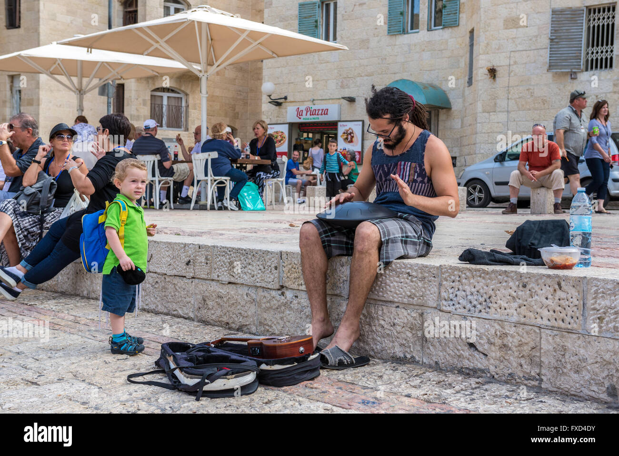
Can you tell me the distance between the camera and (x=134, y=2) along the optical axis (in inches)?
950

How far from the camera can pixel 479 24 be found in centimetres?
1636

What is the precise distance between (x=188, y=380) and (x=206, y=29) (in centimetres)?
799

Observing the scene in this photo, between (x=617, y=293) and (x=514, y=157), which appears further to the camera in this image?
(x=514, y=157)

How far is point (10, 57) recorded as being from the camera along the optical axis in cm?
1262

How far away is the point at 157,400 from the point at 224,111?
2413cm

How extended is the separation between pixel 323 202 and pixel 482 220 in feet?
16.4

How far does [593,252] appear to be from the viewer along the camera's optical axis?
436 cm

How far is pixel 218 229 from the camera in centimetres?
615

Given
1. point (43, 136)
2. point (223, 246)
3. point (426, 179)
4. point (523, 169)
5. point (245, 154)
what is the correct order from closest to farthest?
point (426, 179)
point (223, 246)
point (523, 169)
point (245, 154)
point (43, 136)

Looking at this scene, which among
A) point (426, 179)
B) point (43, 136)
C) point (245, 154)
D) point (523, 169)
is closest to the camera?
point (426, 179)

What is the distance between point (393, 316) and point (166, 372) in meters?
1.26

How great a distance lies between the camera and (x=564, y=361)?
117 inches

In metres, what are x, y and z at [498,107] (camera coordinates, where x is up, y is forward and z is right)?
(3.05, 16.25, 4.80)

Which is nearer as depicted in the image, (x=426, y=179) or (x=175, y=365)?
(x=175, y=365)

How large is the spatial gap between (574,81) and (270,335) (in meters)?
13.7

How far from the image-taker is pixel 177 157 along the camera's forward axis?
18953 millimetres

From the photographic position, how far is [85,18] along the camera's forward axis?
23672 mm

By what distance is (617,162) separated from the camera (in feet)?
40.0

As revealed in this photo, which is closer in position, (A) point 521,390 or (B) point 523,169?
(A) point 521,390

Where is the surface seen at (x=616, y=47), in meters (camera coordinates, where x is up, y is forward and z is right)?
(4.21, 14.91, 7.18)

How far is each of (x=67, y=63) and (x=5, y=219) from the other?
9.03m

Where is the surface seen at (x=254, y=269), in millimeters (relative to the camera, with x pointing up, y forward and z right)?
(-274, 4230, -364)
